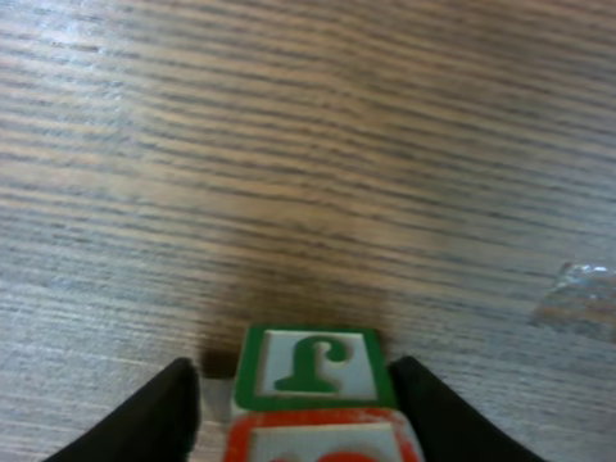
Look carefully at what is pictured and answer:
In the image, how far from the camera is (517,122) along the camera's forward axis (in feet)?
0.29

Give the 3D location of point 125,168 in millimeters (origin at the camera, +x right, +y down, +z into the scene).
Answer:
(-39, -13, 88)

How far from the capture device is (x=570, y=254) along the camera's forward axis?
0.317 ft

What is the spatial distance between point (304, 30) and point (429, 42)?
2.5cm

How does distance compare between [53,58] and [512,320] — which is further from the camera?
[512,320]

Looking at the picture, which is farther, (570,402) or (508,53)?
(570,402)

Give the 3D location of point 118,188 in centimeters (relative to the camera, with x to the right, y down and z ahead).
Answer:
(-4.1, -0.9, 8.9)

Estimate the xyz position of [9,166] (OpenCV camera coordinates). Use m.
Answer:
(-0.064, -0.014, 0.087)

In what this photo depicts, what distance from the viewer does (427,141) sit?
8.8 centimetres

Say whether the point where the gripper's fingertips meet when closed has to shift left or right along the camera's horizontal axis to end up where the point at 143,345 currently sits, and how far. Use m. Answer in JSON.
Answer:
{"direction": "left", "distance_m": 0.037}

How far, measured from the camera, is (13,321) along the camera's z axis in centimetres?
9.7

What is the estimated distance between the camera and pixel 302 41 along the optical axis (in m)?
0.08

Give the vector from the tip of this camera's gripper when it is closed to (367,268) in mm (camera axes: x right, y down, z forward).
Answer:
(17, -25, 1)

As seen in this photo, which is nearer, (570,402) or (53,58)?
(53,58)

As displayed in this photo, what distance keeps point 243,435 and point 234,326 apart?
0.03m

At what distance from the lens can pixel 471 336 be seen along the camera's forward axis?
0.335 ft

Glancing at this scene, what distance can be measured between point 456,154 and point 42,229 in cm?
9.2

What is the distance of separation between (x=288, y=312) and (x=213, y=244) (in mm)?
24

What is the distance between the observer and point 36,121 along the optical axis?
8.4 centimetres

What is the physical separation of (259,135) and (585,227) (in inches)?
2.99

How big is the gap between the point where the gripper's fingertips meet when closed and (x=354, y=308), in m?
0.02

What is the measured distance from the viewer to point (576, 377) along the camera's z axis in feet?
0.35

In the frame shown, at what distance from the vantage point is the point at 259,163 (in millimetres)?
88

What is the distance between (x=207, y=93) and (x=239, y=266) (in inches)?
1.49
